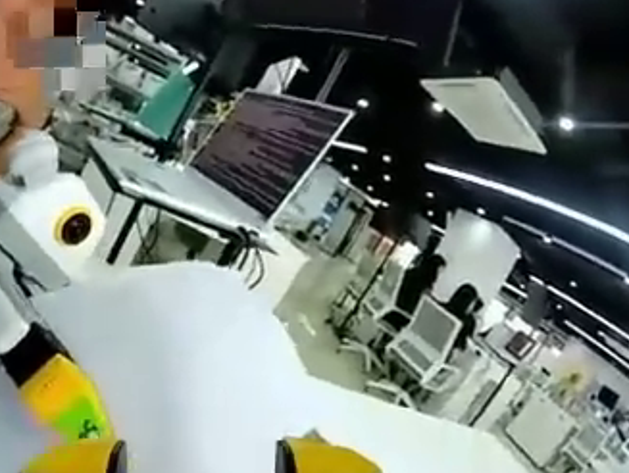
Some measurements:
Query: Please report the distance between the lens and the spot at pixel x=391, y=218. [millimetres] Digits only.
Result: 5046
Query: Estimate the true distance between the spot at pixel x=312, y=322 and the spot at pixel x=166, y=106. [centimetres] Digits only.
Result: 332.2
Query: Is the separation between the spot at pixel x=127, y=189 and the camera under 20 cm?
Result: nope
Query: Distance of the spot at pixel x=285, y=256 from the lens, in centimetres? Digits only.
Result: 204.6
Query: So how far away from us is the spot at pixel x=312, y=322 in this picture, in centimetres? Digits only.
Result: 428.4
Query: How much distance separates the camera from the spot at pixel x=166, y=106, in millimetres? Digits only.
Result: 1297
